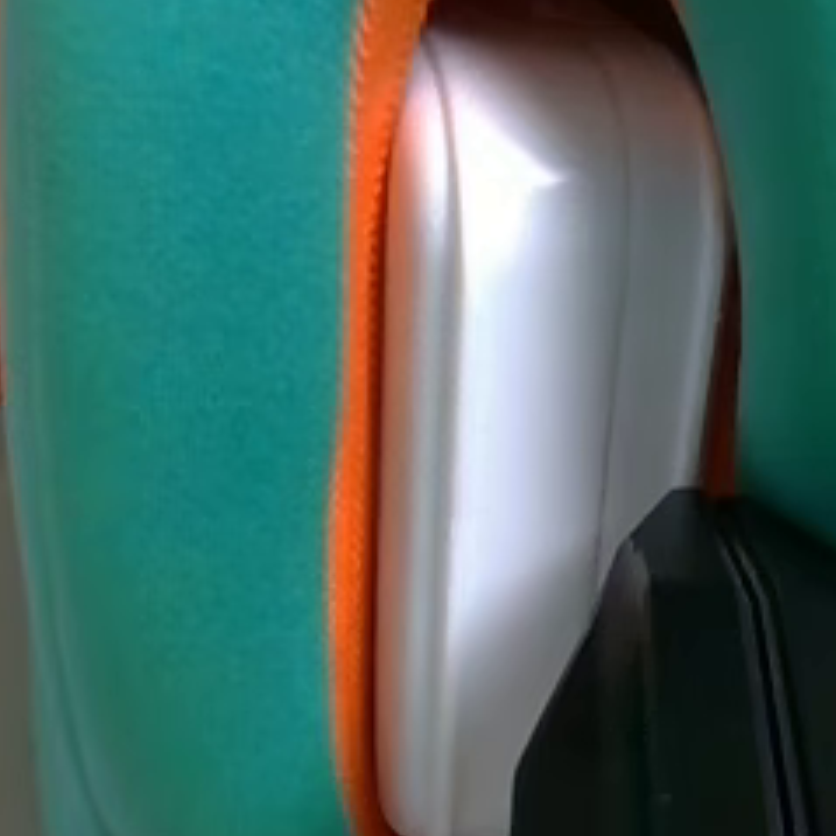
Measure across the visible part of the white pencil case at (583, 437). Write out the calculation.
Real size ≈ 2.9 cm
Opposite edges: (381, 432), (699, 441)
Size in the image = √((699 − 381)² + (441 − 432)²) = 318 px
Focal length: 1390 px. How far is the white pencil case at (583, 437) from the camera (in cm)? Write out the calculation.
Depth = focal length × real size / size in the image = 1390 × 2.9 / 318 = 12.7 cm
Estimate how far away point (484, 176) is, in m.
0.11
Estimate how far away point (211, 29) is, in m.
0.10
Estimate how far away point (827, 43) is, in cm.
9.9
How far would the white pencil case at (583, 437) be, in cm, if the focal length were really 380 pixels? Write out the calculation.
Depth = focal length × real size / size in the image = 380 × 2.9 / 318 = 3.5 cm
